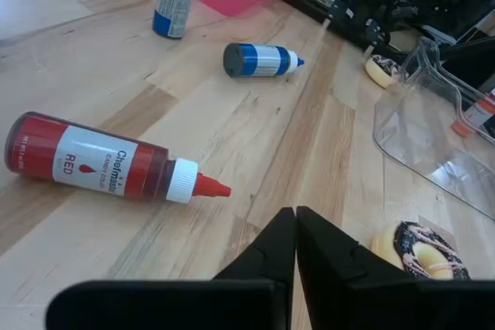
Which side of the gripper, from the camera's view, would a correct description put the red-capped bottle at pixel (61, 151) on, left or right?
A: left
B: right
A
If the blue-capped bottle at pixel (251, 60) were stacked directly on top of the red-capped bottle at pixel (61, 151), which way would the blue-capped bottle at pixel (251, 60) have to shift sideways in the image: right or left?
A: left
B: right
A
